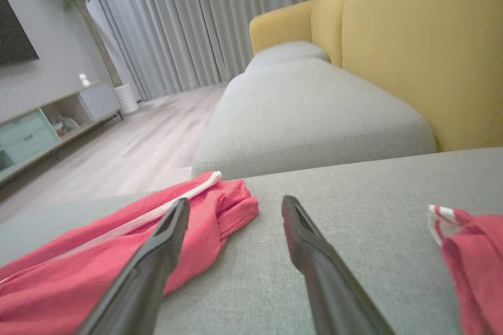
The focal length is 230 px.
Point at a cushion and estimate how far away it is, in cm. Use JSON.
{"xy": [303, 117], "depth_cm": 55.5}
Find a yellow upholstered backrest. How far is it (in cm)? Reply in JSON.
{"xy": [440, 50], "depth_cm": 45.0}
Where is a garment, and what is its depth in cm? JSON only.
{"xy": [37, 296], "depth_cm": 17.8}
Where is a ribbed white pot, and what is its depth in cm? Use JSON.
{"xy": [123, 91], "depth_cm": 295.8}
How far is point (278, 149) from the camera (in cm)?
51.5
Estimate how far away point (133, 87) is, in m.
3.60
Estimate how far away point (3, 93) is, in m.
1.88
